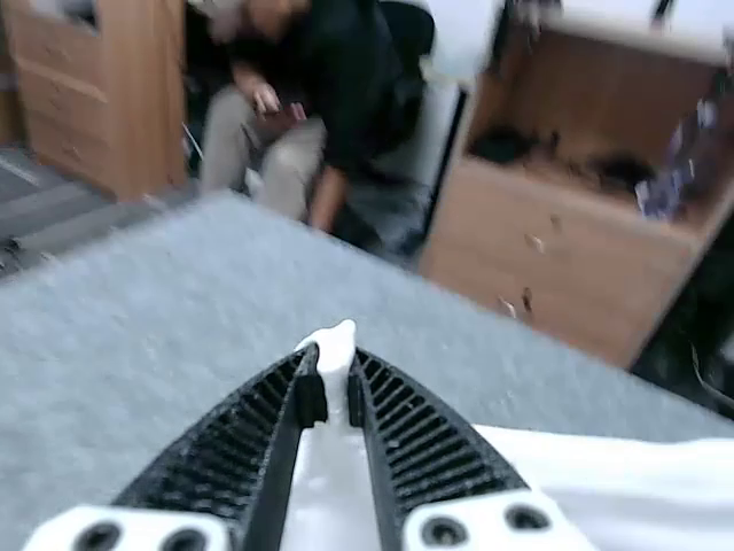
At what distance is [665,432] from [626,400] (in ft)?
0.116

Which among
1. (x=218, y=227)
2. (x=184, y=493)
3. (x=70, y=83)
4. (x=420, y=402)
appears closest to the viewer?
(x=184, y=493)

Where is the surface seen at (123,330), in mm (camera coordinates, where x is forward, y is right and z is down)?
(448, -197, 51)

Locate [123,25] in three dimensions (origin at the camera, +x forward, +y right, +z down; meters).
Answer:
(1.544, -0.679, -0.720)

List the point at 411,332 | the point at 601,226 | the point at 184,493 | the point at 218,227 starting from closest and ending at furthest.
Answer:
the point at 184,493, the point at 411,332, the point at 218,227, the point at 601,226

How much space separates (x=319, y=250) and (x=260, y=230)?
79mm

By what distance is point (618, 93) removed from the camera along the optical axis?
105.6 centimetres

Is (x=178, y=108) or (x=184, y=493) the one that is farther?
(x=178, y=108)

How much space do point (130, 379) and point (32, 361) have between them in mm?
83

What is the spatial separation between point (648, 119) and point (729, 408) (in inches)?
27.93

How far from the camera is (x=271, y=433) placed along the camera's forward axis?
9.8 cm

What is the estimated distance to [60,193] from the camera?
1.899 meters

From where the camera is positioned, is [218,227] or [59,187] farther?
[59,187]

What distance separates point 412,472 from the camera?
0.087 meters

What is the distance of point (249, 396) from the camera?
0.105 metres

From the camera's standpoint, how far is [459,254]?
3.558 ft

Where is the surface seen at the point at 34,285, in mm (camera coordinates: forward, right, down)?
(492, -299, 14)

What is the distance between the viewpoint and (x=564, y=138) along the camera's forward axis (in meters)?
1.138

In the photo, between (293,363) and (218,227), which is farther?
(218,227)

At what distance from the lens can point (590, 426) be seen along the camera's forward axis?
1.298 ft

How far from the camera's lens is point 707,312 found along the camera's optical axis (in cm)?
124.3

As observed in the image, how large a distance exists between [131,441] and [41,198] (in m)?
1.831

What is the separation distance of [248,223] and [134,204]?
1.425m
